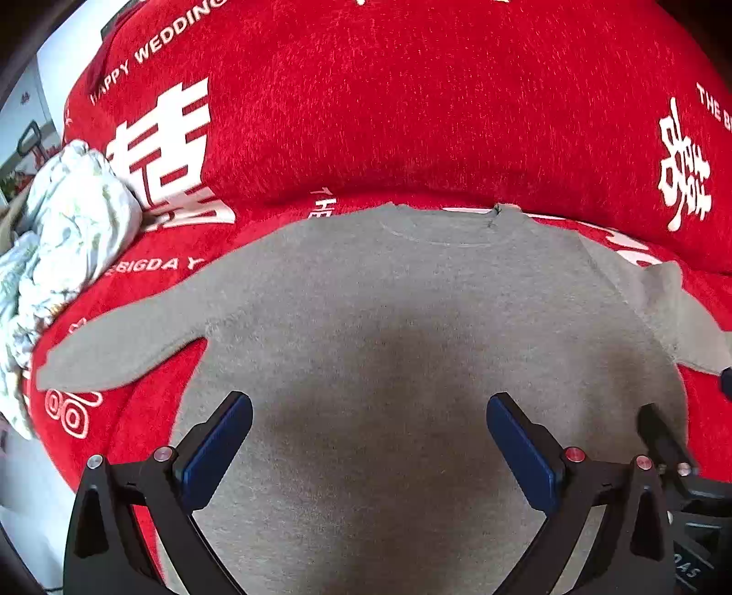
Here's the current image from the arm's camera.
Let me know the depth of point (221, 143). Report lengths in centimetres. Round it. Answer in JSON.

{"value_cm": 32}

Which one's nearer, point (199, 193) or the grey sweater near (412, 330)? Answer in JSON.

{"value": "grey sweater near (412, 330)"}

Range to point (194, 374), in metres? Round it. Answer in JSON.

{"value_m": 0.19}

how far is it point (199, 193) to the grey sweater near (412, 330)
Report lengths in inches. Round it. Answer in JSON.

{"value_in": 16}

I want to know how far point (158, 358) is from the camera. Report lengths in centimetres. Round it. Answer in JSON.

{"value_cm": 22}

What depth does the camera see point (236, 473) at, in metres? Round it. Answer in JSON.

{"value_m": 0.14}

